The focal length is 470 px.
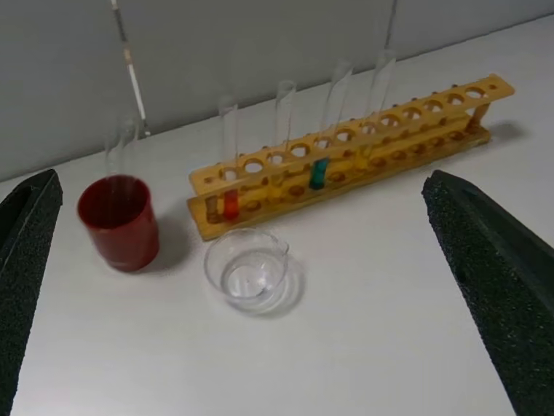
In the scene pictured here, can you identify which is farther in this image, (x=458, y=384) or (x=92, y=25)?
(x=92, y=25)

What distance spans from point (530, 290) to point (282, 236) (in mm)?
475

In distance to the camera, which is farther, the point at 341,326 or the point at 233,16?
the point at 233,16

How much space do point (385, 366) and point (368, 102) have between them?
39.6 cm

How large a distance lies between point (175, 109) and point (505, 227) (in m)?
0.642

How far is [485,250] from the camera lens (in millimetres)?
102

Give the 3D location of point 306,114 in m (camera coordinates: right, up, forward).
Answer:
(0.040, 0.139, 0.707)

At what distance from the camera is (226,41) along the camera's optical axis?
649 millimetres

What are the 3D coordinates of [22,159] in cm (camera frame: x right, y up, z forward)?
(-36.7, 6.9, 63.1)

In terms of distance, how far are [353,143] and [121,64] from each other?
1.045 ft

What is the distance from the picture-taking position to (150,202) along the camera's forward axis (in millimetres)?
483

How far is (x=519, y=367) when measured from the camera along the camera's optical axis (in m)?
0.093

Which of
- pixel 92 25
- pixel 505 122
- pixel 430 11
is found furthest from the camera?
pixel 430 11

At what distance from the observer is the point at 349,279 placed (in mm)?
529

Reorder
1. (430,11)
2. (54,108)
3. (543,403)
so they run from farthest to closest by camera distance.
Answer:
1. (430,11)
2. (54,108)
3. (543,403)

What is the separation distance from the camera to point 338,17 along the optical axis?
706mm

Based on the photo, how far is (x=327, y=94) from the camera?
0.730m

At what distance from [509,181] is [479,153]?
0.177 feet

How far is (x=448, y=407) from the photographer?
1.465 feet

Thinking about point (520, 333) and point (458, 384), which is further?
point (458, 384)

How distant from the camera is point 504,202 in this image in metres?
0.596

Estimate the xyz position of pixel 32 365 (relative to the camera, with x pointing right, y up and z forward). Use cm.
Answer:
(-25.3, -16.4, 45.7)

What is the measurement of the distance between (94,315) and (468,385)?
376 millimetres
